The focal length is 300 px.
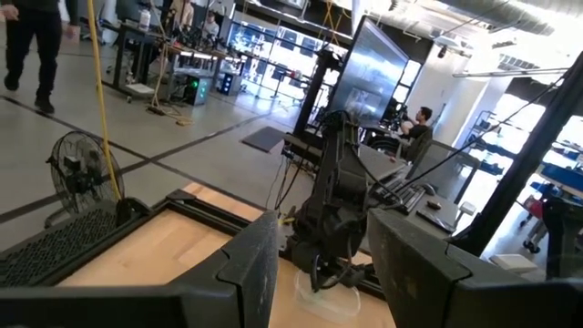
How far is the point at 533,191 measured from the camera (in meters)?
4.185

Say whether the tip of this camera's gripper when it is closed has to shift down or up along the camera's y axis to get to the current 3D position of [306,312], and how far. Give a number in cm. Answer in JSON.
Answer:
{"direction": "down", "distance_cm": 28.5}

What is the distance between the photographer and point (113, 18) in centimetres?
415.6

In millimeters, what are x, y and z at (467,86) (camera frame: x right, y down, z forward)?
(2979, -1389, 5013)

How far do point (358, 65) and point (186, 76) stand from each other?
14.850ft

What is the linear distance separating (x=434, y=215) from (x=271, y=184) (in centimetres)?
224.1

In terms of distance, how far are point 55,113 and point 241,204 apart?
322.8 centimetres

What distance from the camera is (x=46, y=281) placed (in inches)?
18.31

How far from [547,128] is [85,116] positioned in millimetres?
3862

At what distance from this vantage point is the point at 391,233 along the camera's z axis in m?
0.084

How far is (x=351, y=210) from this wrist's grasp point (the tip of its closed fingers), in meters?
0.466

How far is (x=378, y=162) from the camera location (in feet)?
4.837

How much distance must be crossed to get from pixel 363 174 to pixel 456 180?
2267 mm

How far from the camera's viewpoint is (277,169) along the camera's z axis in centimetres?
374.9

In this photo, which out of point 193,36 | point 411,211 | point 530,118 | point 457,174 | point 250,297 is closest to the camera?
point 250,297

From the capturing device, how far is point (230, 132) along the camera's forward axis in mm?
4464

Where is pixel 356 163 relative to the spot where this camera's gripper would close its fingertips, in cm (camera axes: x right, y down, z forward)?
(11.9, -2.7, 50.0)

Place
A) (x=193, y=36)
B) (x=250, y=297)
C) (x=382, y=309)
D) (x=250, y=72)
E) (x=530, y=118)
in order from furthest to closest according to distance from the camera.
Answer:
(x=250, y=72)
(x=193, y=36)
(x=530, y=118)
(x=382, y=309)
(x=250, y=297)

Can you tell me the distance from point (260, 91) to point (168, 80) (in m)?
1.662

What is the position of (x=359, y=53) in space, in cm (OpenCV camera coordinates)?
(25.4, -44.2, 114.1)

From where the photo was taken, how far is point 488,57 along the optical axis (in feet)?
15.826

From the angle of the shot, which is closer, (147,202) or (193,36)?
(147,202)

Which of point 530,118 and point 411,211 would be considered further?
point 530,118

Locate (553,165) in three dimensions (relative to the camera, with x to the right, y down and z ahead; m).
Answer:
(3.453, -0.024, 3.882)

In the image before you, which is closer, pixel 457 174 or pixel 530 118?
pixel 457 174

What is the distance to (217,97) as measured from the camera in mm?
6028

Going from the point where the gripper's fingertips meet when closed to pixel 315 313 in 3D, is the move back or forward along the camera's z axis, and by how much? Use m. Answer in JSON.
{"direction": "forward", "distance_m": 0.510}
